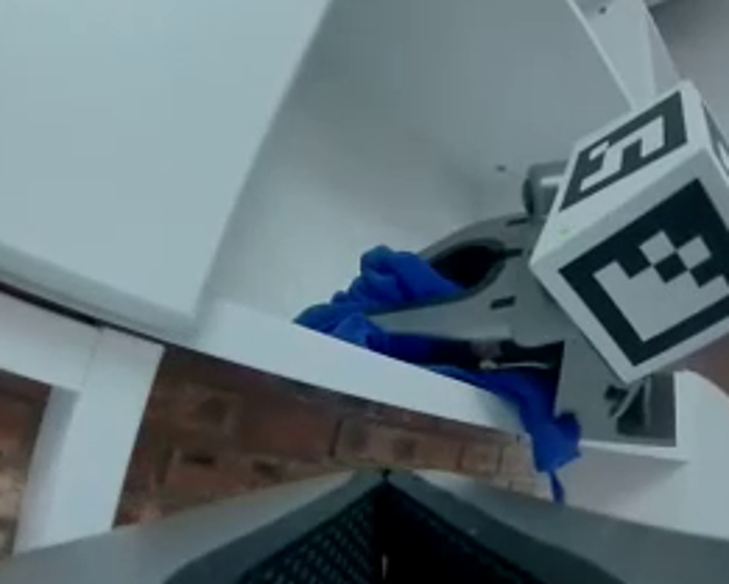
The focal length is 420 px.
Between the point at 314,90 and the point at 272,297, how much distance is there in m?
0.216

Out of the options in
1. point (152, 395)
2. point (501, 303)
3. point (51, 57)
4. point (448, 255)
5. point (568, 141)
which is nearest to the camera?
point (51, 57)

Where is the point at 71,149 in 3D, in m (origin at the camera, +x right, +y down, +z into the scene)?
(-0.056, -0.026, 0.069)

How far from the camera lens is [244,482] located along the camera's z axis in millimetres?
416

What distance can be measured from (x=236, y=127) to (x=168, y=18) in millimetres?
30

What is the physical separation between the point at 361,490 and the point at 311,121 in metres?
0.381

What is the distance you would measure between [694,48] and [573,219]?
143.7 centimetres

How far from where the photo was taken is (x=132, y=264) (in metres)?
0.076

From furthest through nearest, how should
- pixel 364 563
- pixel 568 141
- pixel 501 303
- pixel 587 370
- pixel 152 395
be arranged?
pixel 568 141
pixel 152 395
pixel 501 303
pixel 587 370
pixel 364 563

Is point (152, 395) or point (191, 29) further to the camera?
point (152, 395)

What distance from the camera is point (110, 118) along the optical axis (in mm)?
73

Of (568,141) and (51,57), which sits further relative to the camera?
(568,141)

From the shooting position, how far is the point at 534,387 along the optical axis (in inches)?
7.03

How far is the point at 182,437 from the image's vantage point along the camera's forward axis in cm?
37.9

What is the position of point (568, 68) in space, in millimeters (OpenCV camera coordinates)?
(187, -205, 333)

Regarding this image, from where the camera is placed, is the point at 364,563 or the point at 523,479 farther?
the point at 523,479

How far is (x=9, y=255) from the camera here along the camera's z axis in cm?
6.3

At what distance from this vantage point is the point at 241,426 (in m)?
0.417

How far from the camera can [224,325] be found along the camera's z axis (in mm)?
106

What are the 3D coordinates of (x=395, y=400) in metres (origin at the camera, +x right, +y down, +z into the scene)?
(0.010, 0.037, 0.141)

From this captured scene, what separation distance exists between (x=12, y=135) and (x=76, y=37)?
24 mm

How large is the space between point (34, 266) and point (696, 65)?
4.953 feet

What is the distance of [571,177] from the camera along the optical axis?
15.5 centimetres
